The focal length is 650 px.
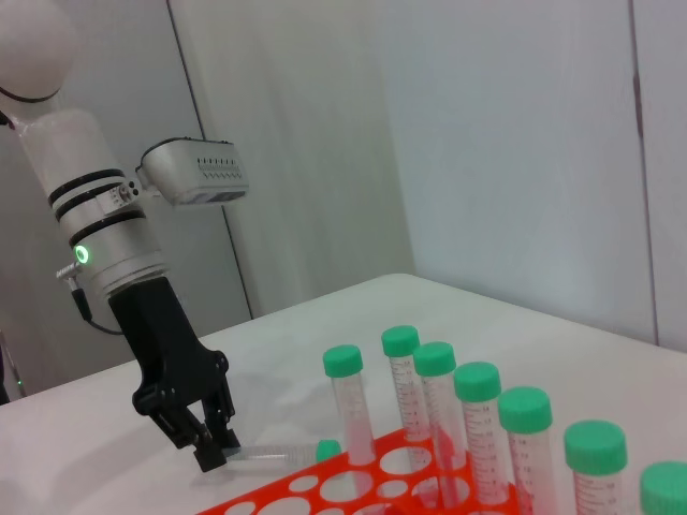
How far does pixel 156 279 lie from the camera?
465 millimetres

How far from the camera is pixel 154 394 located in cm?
44.4

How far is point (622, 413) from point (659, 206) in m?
0.173

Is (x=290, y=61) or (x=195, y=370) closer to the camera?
(x=195, y=370)

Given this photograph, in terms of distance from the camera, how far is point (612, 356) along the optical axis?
572 millimetres

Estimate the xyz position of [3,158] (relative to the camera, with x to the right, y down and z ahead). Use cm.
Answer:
(-102.6, -30.0, 194.2)

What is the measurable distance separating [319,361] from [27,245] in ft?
5.430

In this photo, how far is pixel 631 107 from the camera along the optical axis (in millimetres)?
533

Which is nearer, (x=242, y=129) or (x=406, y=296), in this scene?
(x=406, y=296)

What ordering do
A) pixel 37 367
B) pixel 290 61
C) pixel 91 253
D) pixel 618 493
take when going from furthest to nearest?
pixel 37 367
pixel 290 61
pixel 91 253
pixel 618 493

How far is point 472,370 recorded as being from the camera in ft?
1.010

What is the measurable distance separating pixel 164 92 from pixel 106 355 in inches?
34.76

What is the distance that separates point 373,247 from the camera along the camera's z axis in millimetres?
1326

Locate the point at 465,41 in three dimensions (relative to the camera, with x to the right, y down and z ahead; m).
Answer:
(0.121, -0.231, 0.691)

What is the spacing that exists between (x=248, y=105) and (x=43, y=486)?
135.0 centimetres

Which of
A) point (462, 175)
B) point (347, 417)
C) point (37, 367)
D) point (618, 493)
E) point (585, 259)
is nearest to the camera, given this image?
point (618, 493)

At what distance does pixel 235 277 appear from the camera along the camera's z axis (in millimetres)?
2296

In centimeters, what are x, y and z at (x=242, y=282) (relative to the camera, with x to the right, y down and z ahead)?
(-38.5, 8.3, 230.4)

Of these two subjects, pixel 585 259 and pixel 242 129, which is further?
pixel 242 129

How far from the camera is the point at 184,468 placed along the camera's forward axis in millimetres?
516

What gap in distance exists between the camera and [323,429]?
0.536 metres

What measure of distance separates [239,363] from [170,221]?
1557 mm

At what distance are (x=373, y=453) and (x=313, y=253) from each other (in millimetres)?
1261
